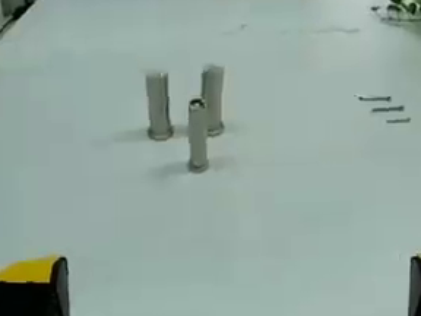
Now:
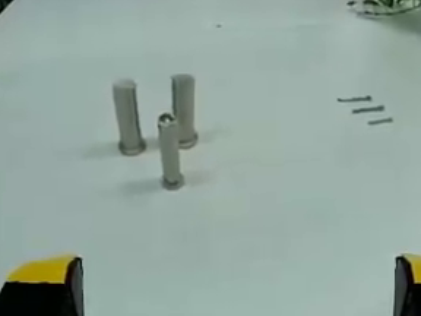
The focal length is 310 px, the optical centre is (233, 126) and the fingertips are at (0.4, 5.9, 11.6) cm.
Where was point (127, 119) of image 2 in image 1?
[158, 106]
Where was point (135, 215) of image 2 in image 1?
[159, 199]
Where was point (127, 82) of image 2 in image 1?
[158, 73]
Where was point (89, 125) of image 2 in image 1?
[119, 113]
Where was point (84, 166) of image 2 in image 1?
[111, 151]
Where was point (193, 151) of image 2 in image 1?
[220, 139]
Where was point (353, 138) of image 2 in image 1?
[371, 136]
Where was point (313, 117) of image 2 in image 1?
[332, 116]
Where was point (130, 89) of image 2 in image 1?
[163, 79]
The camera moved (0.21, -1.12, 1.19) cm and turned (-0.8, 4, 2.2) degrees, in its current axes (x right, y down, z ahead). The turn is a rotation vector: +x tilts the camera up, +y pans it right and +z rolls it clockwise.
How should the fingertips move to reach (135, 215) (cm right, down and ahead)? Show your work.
Same point in image 1: (159, 199)
Lens distortion: too large to triangulate
Depth ≈ 21.3 cm
Right of the camera ≈ -7.2 cm
Down from the camera ≈ 6.6 cm
From the fingertips = (right, down, depth) - fingertips = (-7.2, 6.6, 21.3) - (0.4, 5.9, 11.6) = (-7.6, 0.7, 9.7) cm
Between the fingers? no
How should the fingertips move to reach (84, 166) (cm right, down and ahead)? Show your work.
Same point in image 1: (111, 151)
Lens distortion: too large to triangulate
Depth ≈ 24.4 cm
Right of the camera ≈ -12.9 cm
Down from the camera ≈ 3.4 cm
From the fingertips = (right, down, depth) - fingertips = (-12.9, 3.4, 24.4) - (0.4, 5.9, 11.6) = (-13.3, -2.5, 12.8) cm
Between the fingers? no
